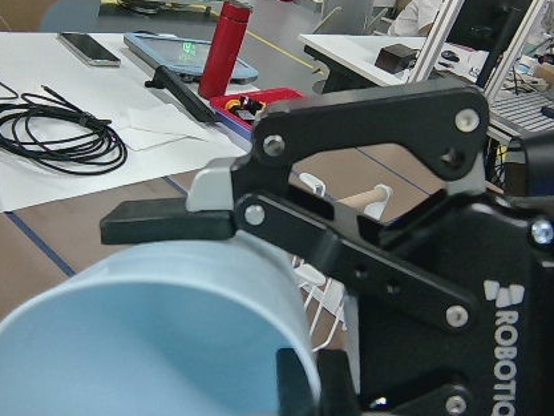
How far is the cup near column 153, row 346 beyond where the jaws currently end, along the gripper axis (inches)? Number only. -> 1.5
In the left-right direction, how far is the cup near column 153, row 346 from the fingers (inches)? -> left by 2.0
